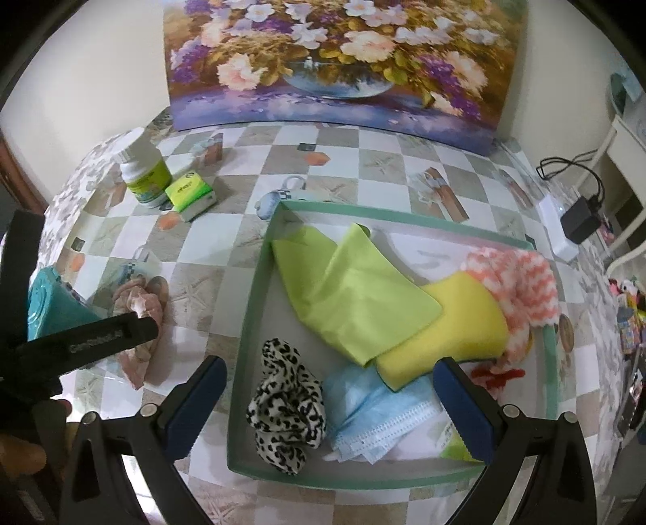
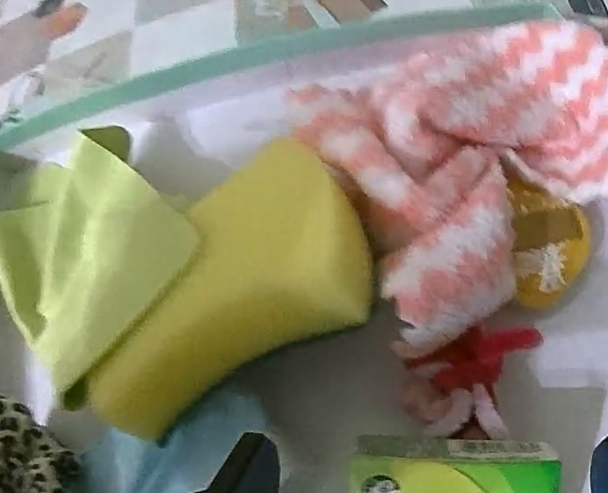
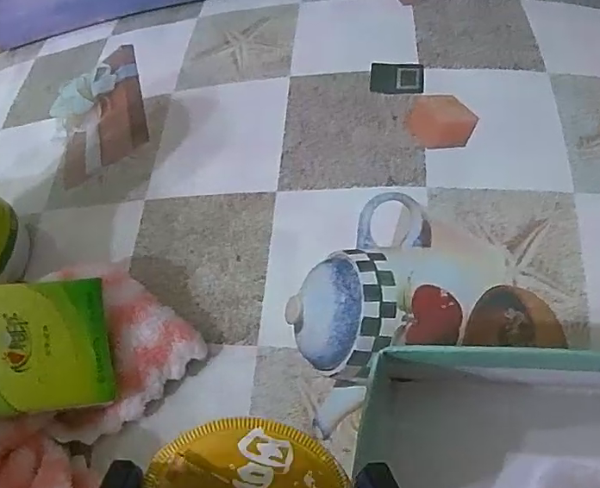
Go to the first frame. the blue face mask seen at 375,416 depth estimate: 0.16 m
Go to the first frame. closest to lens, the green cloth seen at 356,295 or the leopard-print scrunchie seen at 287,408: The leopard-print scrunchie
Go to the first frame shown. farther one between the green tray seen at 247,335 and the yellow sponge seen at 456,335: The green tray
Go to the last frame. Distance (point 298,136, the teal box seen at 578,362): 0.15 m
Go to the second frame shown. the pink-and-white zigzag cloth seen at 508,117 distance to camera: 0.18 m
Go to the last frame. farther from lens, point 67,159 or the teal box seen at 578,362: Point 67,159
